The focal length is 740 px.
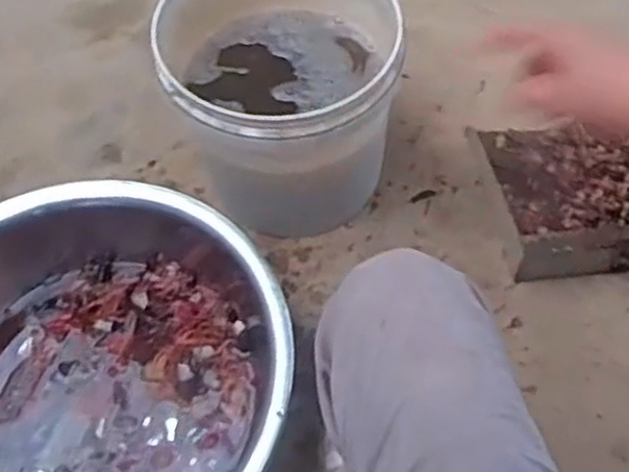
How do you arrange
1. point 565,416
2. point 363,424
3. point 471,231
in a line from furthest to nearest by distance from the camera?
point 471,231 > point 565,416 > point 363,424

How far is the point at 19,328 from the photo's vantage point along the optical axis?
998 mm

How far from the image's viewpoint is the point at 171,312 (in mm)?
955

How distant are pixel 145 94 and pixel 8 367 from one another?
46.3cm

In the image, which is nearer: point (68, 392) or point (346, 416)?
point (346, 416)

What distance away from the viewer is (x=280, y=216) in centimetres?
103.5

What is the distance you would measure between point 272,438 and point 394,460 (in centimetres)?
30.4

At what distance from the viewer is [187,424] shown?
0.91m

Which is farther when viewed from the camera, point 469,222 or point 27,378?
point 469,222

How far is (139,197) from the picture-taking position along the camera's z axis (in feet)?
3.01

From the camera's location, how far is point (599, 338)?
37.92 inches

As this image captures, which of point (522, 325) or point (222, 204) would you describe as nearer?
point (522, 325)

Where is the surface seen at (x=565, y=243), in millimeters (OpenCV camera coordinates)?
(327, 10, 942)

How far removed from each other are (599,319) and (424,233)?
264 mm

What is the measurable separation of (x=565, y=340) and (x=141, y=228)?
625 mm

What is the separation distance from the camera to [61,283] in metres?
1.00

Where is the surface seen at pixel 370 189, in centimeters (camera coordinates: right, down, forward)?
(8.2, -6.9, 107.2)

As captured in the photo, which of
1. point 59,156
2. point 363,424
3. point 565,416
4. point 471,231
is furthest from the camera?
point 59,156

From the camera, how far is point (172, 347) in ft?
3.05

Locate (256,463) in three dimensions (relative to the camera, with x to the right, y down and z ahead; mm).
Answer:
(-56, 226, 771)

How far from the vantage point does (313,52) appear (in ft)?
3.25

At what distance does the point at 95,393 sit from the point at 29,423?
0.254 feet

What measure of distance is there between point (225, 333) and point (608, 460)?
1.623ft
